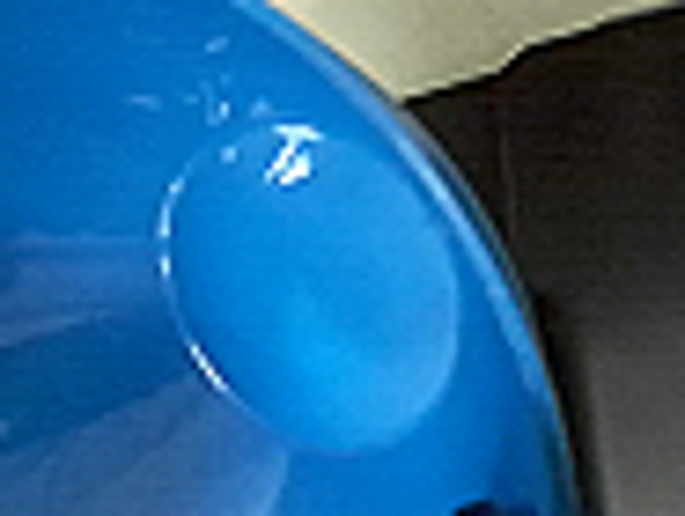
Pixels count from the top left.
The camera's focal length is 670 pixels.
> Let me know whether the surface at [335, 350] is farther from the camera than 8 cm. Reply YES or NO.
YES
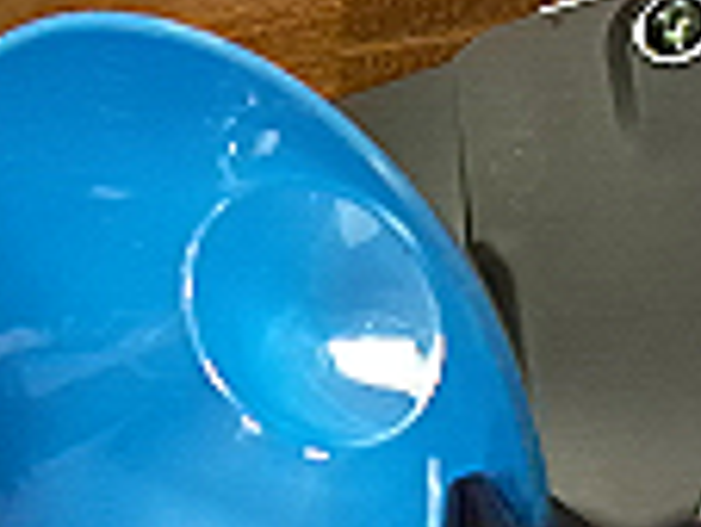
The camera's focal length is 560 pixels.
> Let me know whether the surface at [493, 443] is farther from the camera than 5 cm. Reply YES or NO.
YES
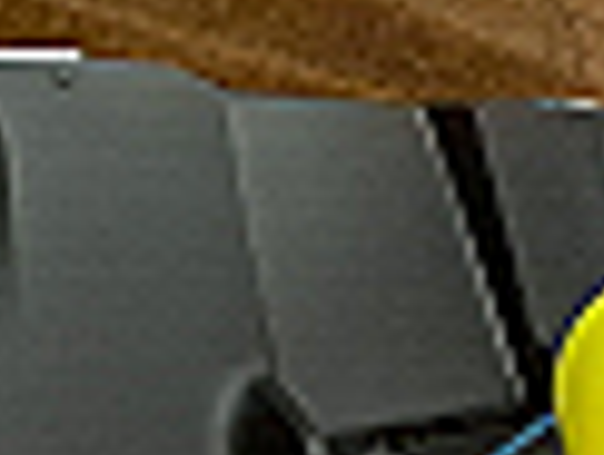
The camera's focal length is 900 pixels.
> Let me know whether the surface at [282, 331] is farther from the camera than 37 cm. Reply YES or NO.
YES
